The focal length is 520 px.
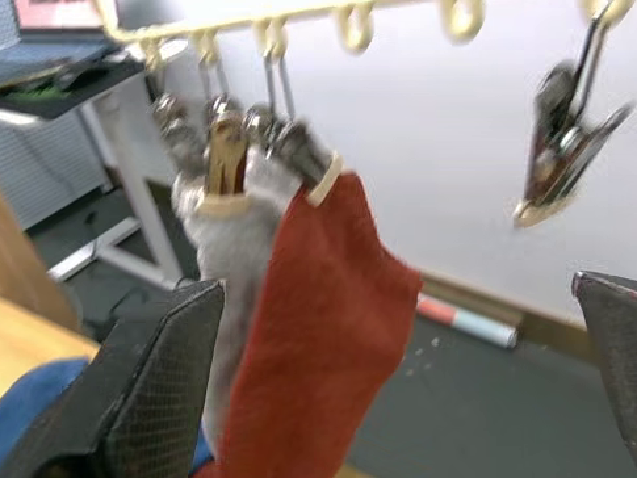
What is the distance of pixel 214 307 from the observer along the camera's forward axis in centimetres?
10.0

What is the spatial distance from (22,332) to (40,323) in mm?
15

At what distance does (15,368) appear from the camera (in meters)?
0.43

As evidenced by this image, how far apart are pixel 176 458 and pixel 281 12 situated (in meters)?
0.14

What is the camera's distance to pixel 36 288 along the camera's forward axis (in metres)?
0.52

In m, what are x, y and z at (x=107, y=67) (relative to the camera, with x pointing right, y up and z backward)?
(-0.437, 0.356, -1.085)

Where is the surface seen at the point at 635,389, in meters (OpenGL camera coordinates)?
(0.052, -0.025, -0.080)

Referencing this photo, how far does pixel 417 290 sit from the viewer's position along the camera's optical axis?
29.0 cm

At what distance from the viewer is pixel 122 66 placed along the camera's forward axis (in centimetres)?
108.1

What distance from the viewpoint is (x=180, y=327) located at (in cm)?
8.1

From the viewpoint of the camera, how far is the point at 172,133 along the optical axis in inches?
7.93

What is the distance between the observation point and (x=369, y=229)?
0.785 ft

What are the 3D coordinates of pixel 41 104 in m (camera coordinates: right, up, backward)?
(-0.516, 0.252, -0.984)

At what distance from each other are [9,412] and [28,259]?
0.20m

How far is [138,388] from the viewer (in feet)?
0.22
